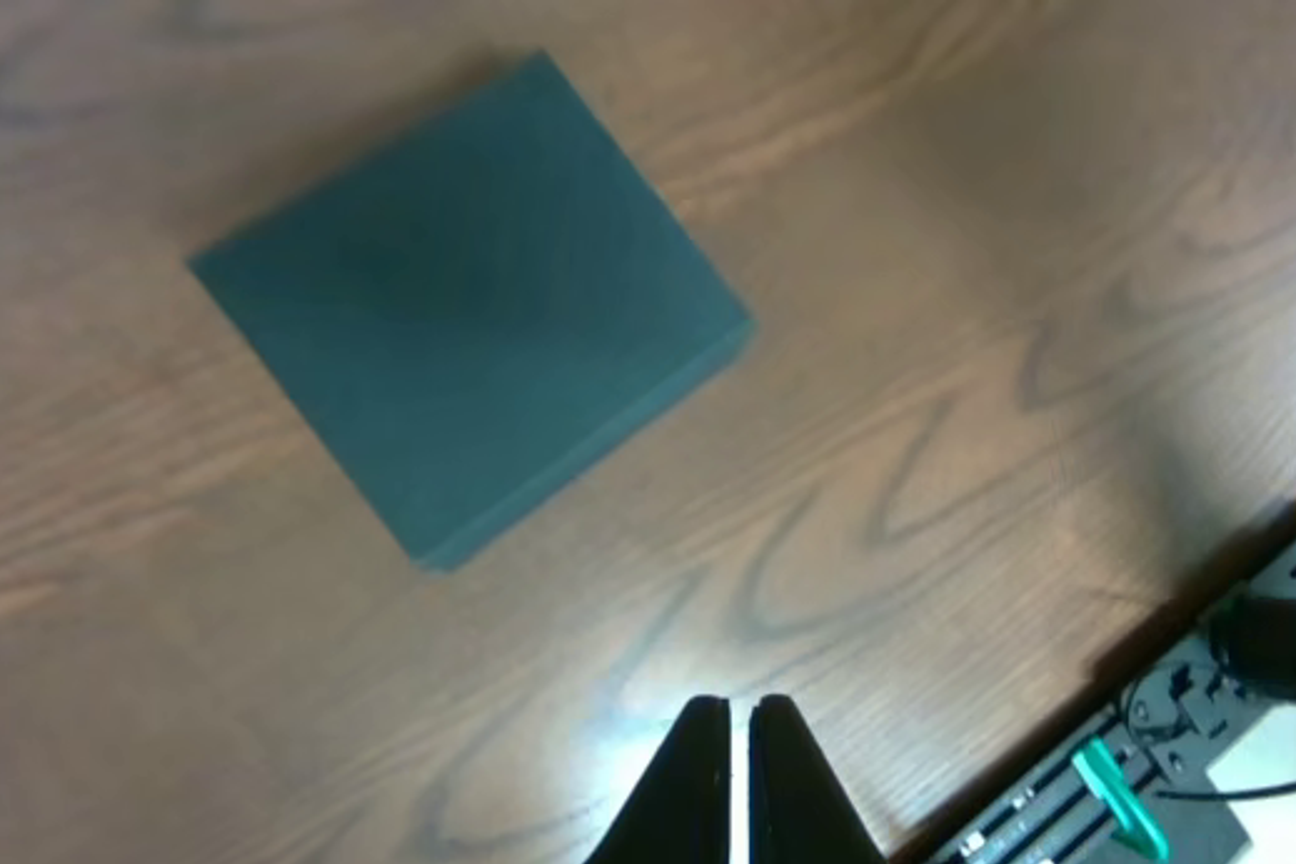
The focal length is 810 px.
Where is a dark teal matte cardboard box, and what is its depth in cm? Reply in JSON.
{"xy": [483, 308], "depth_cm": 39.1}
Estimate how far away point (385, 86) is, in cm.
48.2
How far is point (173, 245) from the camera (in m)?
0.449
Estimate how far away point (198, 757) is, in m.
0.416
